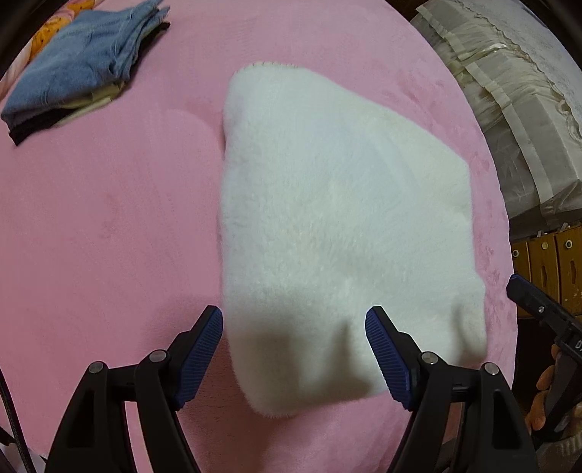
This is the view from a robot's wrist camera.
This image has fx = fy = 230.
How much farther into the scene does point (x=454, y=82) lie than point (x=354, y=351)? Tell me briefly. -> 258mm more distance.
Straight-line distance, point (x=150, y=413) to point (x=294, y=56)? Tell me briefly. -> ~365mm
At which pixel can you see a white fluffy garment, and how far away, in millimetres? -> (x=331, y=227), 177mm
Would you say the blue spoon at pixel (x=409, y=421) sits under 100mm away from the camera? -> I can't answer that: there isn't a blue spoon in the photo.
